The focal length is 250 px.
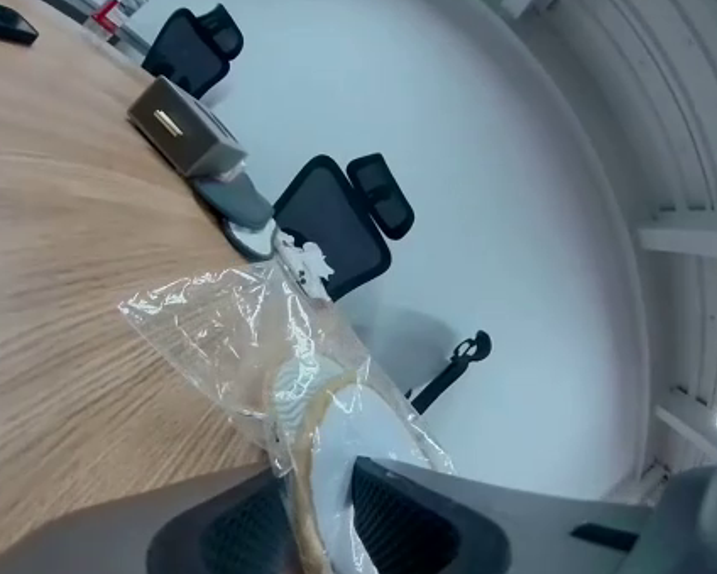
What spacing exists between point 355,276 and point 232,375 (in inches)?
37.95

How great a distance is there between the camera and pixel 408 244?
149.6cm

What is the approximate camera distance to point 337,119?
1399 mm

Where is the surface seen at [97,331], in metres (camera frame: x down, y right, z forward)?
(0.014, -0.114, 0.077)

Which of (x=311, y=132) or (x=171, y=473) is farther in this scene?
(x=311, y=132)

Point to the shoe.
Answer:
(335,436)

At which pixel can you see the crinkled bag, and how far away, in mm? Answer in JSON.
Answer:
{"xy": [220, 324], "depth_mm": 172}

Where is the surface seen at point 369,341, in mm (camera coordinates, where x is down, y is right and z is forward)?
(330, 72, 1550)

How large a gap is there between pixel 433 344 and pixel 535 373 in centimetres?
85.4

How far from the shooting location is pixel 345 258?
1059mm

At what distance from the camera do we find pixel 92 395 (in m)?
0.06

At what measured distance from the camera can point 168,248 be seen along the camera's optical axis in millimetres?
169

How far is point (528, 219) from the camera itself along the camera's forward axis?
149.5 centimetres

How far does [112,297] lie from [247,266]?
20.1 cm

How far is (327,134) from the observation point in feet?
4.62

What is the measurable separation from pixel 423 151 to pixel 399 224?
65.8 cm

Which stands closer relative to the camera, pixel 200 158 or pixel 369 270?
pixel 200 158

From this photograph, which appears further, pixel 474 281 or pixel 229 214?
pixel 474 281

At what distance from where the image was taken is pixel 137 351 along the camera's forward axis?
0.09 m
